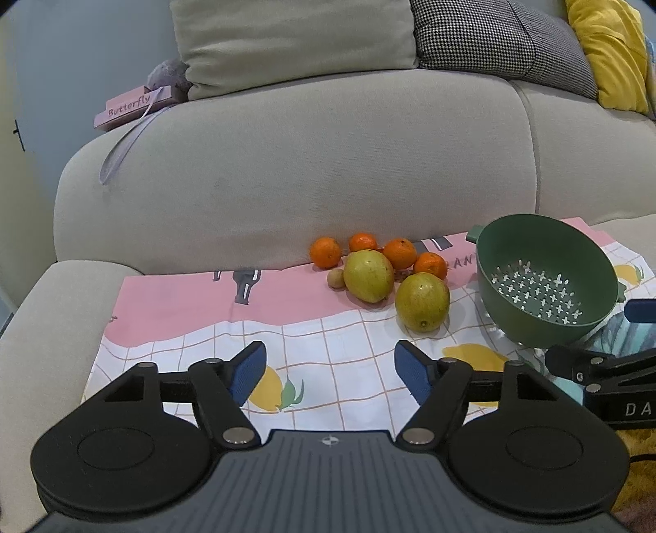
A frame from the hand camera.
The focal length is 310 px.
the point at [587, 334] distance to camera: 253mm
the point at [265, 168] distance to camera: 432mm
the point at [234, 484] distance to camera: 45mm
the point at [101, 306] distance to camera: 379mm
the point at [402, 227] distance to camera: 475mm
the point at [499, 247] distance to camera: 362mm
